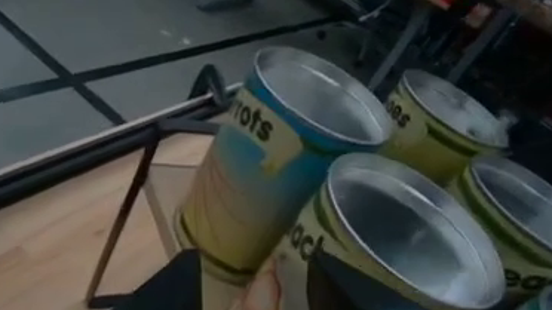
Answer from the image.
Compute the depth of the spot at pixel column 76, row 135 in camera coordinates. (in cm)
175.5 cm
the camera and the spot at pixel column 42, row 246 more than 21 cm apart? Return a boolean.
true
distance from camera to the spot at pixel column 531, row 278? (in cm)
20.6 cm
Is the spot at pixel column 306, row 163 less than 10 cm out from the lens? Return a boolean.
false
